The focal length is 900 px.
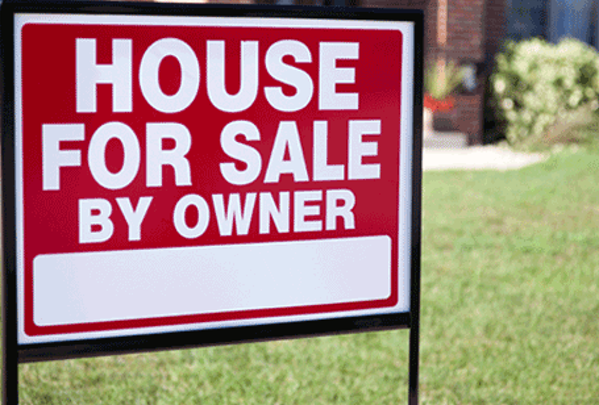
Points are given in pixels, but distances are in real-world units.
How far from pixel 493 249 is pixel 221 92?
4.02 meters

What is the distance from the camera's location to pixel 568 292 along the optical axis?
16.2ft

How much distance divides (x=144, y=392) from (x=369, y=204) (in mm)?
1651

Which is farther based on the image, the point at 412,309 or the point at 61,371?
the point at 61,371

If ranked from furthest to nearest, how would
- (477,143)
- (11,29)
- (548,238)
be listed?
1. (477,143)
2. (548,238)
3. (11,29)

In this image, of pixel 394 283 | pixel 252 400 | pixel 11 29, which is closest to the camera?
pixel 11 29

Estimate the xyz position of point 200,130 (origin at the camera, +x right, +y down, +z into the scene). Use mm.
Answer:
(-239, -174, 2178)

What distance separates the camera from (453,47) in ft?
38.9

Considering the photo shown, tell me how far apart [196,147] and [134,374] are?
6.20ft

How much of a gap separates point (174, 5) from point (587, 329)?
3.01 m

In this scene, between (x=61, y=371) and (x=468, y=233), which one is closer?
(x=61, y=371)

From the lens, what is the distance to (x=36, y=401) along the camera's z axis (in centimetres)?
347

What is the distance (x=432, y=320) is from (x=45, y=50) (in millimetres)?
2885

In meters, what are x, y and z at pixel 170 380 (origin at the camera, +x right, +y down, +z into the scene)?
(-0.53, 0.73, 3.73)

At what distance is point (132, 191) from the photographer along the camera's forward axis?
2135 mm

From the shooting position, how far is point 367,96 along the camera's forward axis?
2312mm

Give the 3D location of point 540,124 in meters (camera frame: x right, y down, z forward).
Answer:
(3.19, -1.04, 11.72)

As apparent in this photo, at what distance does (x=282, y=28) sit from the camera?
2.20m

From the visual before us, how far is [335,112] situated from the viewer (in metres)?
2.28

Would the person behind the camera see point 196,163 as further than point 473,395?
No

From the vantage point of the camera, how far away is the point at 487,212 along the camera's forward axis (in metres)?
6.88

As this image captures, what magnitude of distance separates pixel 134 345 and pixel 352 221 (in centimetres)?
63

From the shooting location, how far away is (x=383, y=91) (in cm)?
233
